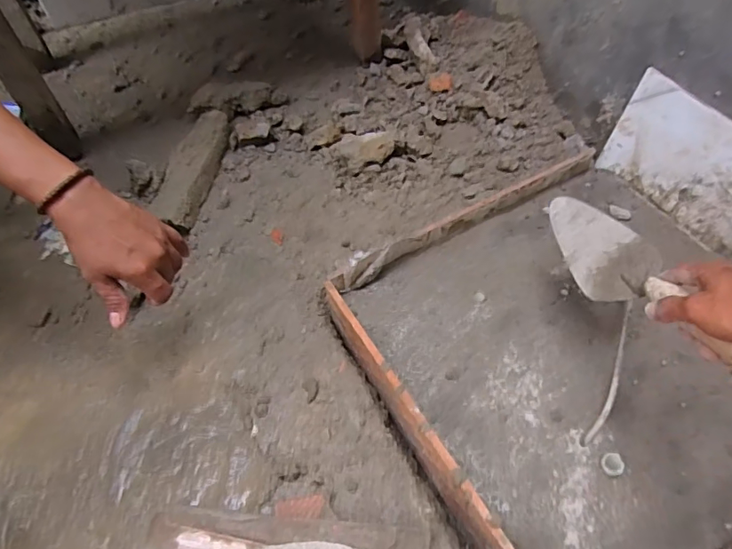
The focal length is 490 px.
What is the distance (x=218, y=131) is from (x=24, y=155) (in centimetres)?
43.0

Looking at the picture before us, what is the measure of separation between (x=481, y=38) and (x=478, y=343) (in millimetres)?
661

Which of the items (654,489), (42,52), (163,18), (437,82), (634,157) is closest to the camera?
(654,489)

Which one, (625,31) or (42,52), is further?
(42,52)

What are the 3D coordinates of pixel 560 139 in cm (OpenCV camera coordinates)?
(35.4, -24.7, 87.8)

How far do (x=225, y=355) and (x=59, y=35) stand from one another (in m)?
0.95

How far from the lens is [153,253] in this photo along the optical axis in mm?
547

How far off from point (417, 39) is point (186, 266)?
64.5 centimetres

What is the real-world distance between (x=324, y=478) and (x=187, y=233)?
1.413 feet

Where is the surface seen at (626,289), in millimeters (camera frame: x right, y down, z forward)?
(286, 16, 524)

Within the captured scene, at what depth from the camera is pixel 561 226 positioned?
598mm

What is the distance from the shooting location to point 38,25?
3.888 ft

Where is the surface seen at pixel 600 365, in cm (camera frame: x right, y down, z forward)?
(29.4, 11.4, 60.1)

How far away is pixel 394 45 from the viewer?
3.422 feet

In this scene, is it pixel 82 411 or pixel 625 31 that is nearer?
pixel 82 411

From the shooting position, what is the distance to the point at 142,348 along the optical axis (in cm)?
67.2

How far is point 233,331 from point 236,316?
2.4 cm

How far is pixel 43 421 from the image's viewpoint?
2.029 feet

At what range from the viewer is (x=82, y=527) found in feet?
1.79

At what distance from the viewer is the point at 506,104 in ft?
2.99

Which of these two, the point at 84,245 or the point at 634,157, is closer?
the point at 84,245

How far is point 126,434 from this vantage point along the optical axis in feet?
1.99

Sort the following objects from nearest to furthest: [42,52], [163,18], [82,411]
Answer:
[82,411] → [42,52] → [163,18]
